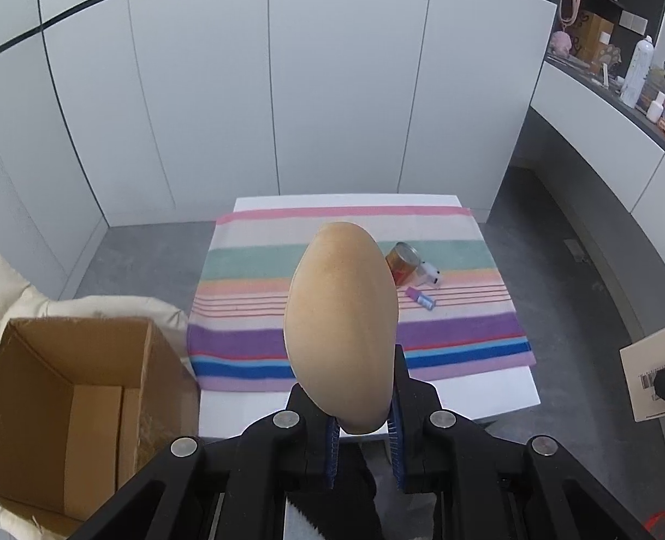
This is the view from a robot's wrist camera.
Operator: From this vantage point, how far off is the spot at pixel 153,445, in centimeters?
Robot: About 30.4 cm.
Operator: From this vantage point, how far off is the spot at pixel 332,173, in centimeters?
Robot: About 122.7 cm.
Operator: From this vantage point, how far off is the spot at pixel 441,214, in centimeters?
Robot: About 74.5 cm.
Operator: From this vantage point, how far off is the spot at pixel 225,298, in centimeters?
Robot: About 58.4 cm.
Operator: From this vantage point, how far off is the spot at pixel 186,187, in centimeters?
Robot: About 125.1 cm.
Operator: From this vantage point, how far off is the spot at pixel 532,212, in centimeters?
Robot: About 148.1 cm.
